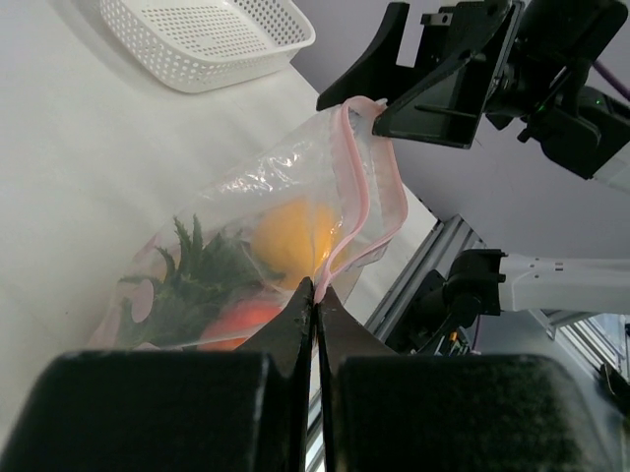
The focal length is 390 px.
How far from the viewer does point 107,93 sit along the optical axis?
0.50 meters

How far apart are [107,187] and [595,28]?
18.80 inches

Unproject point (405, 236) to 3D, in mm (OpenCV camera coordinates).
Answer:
(159, 9, 688)

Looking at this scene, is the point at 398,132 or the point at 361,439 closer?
the point at 361,439

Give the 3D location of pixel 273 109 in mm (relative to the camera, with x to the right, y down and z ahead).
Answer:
(-74, -210, 669)

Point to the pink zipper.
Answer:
[362, 188]

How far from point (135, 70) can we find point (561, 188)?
0.73 m

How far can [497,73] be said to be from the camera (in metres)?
0.27

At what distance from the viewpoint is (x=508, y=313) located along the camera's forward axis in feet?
2.38

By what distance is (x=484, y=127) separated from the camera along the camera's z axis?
713 millimetres

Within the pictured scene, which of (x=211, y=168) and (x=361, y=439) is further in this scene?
(x=211, y=168)

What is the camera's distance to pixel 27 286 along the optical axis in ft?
1.11

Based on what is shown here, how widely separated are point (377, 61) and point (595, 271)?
34.3 cm

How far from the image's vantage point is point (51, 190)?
394 mm

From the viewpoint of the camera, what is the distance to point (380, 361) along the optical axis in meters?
0.04

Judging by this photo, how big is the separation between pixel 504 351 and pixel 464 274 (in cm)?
26.1

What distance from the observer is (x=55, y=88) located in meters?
0.46

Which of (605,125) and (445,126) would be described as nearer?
(445,126)
